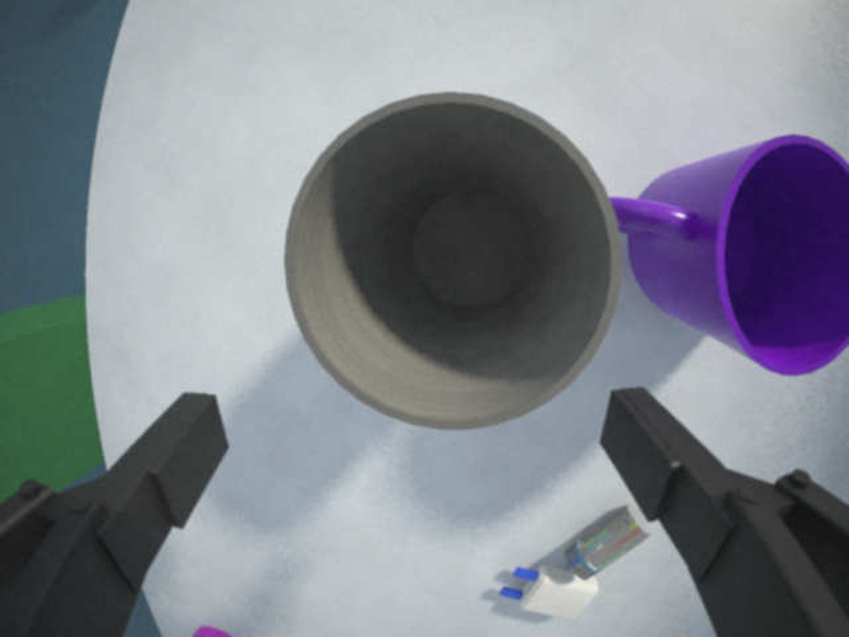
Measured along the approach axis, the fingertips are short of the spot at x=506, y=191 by 10.2 cm.
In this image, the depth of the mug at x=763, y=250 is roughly 17.2 cm.
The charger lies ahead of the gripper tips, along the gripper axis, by 7.1 cm.
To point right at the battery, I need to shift 11.2 cm to the right and 13.7 cm down.
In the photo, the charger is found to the right of the gripper.
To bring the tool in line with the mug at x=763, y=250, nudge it right.
